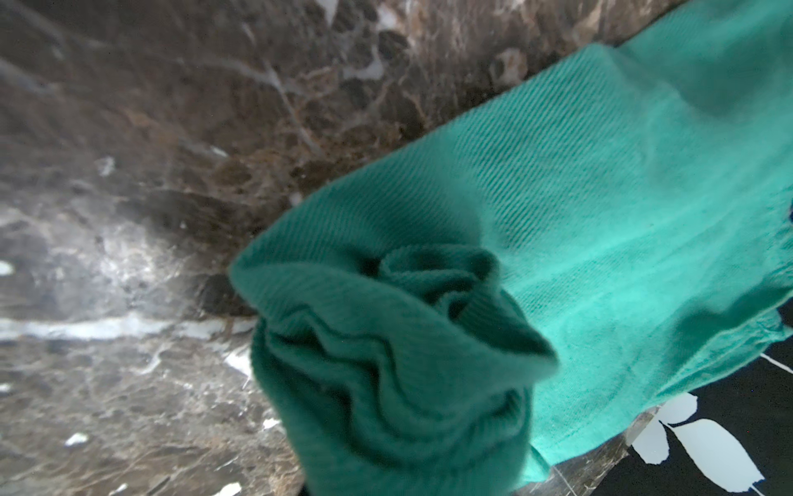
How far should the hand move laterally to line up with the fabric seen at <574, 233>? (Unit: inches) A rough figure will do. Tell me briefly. Just about 3 inches to the right.
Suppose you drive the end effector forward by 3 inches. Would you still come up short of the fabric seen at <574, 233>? No
